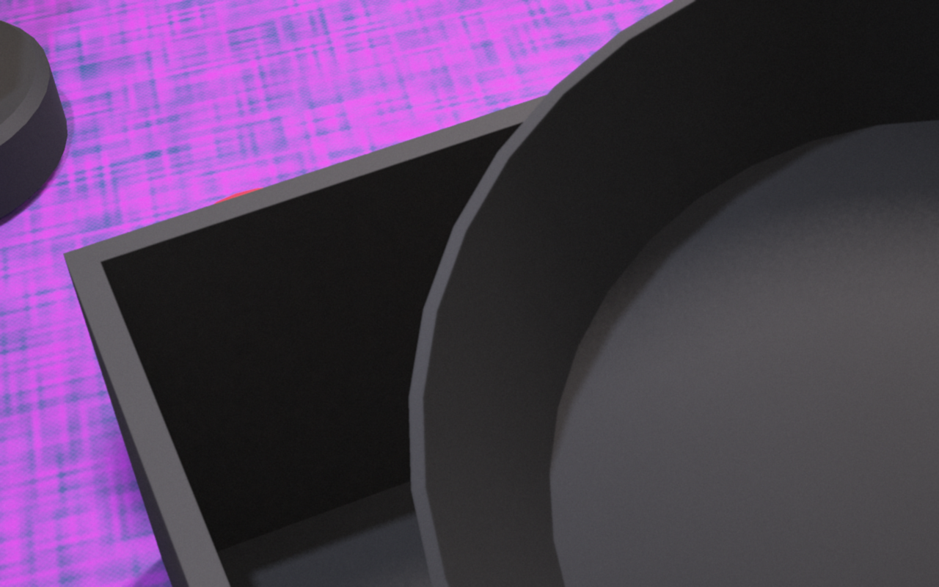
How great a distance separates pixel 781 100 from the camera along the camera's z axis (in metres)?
0.492

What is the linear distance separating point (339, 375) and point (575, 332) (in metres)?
0.120

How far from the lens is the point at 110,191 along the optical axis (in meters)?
0.746

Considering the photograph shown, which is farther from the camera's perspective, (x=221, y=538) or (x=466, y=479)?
(x=221, y=538)

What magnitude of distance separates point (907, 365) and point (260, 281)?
0.176m

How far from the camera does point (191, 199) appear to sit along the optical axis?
73.7 cm

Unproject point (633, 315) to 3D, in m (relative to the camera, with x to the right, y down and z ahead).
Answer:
(0.038, 0.005, 0.483)

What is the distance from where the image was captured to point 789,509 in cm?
45.7

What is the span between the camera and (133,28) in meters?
0.823

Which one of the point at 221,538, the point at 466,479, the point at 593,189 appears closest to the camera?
the point at 466,479

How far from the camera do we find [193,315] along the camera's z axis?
1.801 feet

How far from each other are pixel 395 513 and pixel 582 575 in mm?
161

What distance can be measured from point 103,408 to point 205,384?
0.107 metres

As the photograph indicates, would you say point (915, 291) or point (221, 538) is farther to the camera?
point (221, 538)

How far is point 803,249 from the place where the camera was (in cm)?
48.7

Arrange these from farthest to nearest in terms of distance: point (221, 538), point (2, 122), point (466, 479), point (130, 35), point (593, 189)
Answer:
point (130, 35) → point (2, 122) → point (221, 538) → point (593, 189) → point (466, 479)

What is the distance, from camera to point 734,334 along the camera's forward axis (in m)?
0.478

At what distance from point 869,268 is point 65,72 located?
417mm

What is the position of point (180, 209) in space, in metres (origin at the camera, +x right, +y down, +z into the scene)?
(-0.103, -0.030, 0.733)

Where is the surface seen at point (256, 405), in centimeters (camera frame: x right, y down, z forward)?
(-6.0, 3.1, 57.7)

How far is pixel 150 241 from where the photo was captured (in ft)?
1.742

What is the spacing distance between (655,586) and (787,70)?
127mm

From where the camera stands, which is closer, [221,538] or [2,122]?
[221,538]
